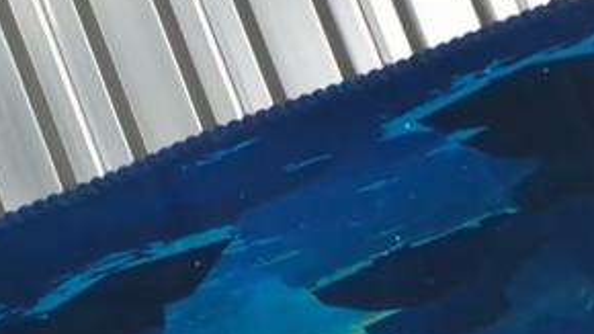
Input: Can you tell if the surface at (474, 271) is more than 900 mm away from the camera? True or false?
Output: False.
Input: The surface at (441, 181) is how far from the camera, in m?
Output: 0.493 m.
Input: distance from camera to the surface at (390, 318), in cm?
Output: 48.6 cm.
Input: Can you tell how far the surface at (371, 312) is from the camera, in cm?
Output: 48.5 cm.
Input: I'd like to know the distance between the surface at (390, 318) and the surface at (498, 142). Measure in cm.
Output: 11.0 cm.
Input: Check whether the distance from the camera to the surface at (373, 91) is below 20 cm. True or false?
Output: False.
